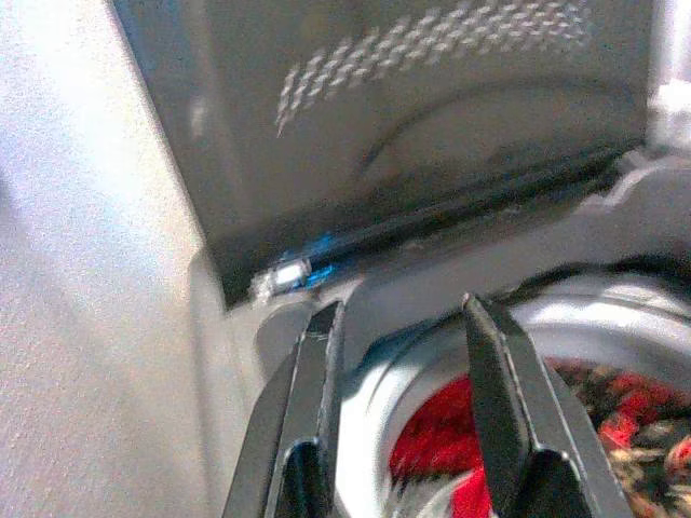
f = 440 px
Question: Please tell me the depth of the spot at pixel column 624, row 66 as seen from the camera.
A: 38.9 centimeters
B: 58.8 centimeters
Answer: A: 38.9 centimeters

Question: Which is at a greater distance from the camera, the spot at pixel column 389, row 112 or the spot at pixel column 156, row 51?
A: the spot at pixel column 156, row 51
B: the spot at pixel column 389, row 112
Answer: B: the spot at pixel column 389, row 112

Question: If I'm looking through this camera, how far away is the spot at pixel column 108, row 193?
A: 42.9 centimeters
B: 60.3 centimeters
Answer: A: 42.9 centimeters

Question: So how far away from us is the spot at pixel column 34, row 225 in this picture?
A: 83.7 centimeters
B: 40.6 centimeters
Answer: B: 40.6 centimeters

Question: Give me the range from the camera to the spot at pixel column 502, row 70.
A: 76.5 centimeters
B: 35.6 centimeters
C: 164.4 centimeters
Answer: B: 35.6 centimeters

